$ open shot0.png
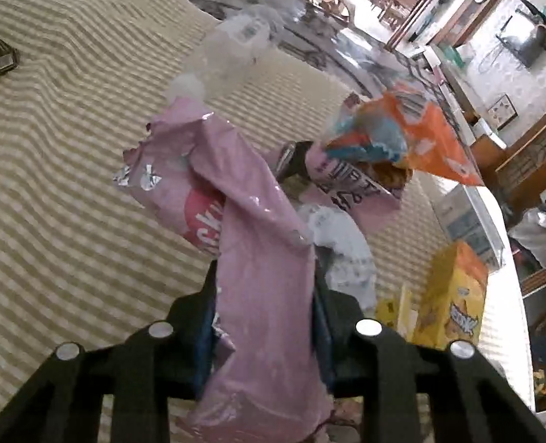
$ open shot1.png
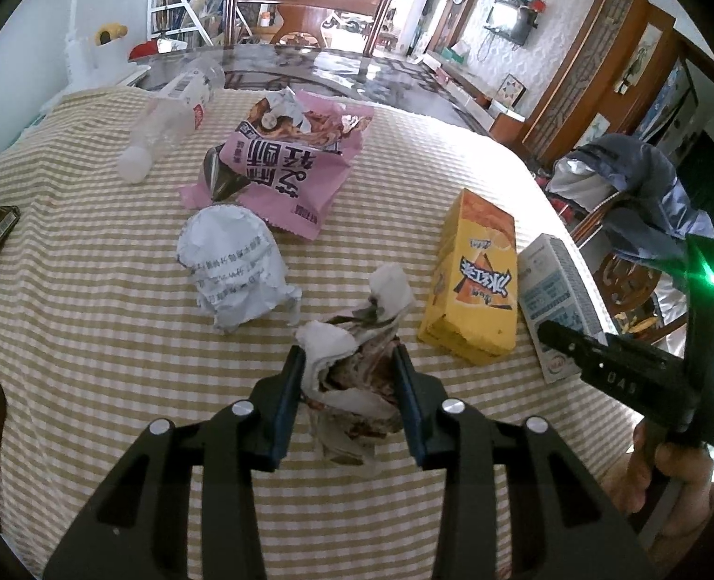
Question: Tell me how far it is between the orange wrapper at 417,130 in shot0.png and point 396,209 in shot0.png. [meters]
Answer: 0.066m

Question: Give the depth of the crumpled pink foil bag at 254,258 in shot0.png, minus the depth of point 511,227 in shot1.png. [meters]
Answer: -0.106m

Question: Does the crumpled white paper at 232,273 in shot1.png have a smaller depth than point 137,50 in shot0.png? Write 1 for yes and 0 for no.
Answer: 1

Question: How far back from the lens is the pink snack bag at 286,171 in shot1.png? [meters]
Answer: 0.158m

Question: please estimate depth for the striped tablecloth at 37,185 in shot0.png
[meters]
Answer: 0.162m

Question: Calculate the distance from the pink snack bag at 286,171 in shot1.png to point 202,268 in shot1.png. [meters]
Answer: 0.080m

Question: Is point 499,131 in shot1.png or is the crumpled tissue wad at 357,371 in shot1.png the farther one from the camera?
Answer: point 499,131 in shot1.png

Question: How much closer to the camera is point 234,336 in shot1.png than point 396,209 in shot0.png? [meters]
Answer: 0.071m

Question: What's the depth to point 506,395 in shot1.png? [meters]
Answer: 0.174m

